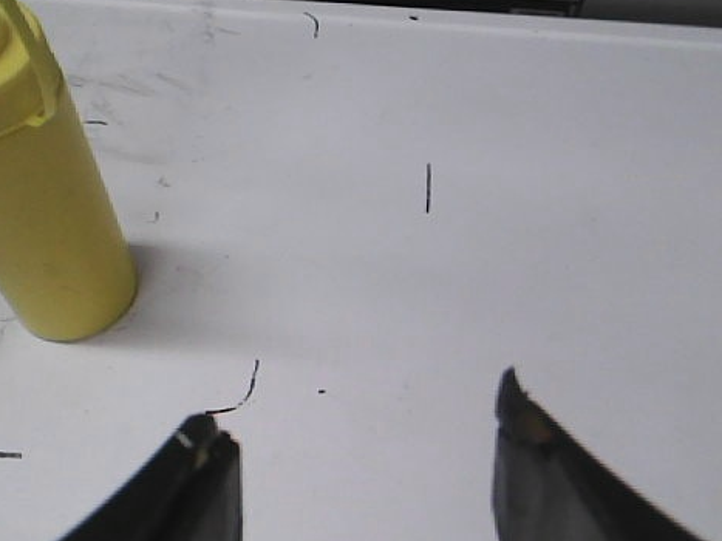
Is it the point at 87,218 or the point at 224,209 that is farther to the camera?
the point at 224,209

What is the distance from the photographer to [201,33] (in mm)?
515

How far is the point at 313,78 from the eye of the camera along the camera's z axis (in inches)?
19.51

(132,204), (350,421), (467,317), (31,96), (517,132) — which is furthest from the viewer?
(517,132)

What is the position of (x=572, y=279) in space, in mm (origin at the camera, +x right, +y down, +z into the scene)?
(115, 5, 416)

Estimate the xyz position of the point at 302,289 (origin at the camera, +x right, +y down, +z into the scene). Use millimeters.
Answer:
(-31, 10, 406)

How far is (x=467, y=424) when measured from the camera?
0.37 m

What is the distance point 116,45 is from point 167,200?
0.457 ft

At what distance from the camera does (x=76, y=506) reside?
0.34 m

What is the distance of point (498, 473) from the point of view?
0.365ft

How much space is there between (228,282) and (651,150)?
269 mm

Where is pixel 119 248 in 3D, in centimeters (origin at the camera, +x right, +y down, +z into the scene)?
(-11.8, -1.1, 37.0)

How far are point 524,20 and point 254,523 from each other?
0.38 meters

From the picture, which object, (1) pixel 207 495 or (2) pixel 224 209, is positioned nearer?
(1) pixel 207 495

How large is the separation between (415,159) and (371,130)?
3.5 cm

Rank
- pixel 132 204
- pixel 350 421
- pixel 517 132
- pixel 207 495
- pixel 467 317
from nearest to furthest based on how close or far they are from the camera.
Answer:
pixel 207 495, pixel 350 421, pixel 467 317, pixel 132 204, pixel 517 132

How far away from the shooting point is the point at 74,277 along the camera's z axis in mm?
344

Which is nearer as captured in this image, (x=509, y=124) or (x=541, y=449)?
(x=541, y=449)

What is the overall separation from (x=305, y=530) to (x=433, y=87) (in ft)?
0.95

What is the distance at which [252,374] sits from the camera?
0.38 metres

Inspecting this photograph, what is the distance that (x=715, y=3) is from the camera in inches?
20.85

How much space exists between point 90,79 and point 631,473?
39.1 centimetres

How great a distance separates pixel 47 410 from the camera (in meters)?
0.36
